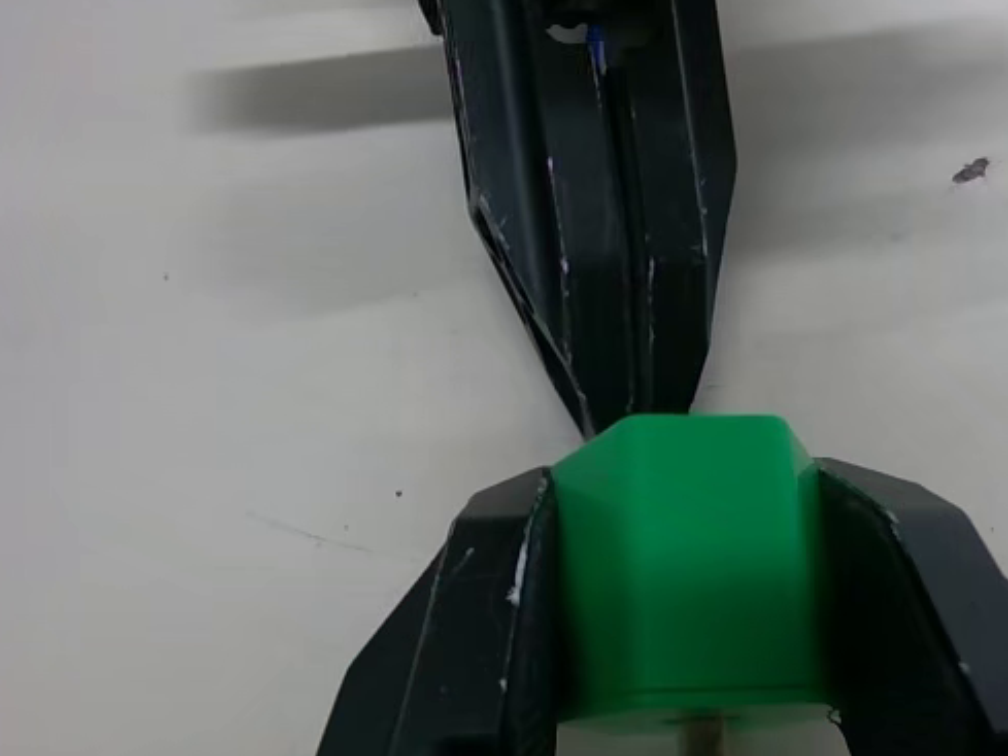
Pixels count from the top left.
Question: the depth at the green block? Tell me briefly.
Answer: Looks like 7.6 centimeters.

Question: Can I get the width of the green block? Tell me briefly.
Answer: Maybe 2.6 centimeters.

